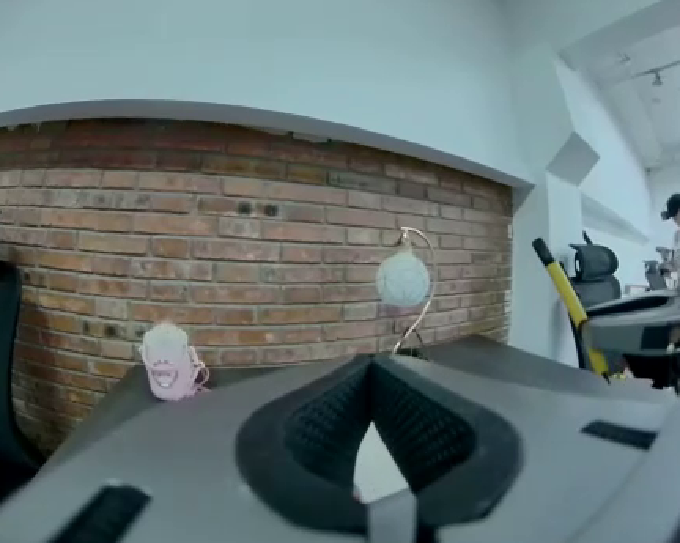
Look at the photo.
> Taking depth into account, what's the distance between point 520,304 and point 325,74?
47.3 in
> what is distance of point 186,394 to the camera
18.1 in
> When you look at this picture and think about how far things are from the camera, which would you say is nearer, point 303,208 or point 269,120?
point 269,120
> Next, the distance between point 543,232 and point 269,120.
44.0 in
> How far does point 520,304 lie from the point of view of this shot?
36.4 in
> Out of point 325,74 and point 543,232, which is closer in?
point 325,74
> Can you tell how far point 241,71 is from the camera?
17.8 in
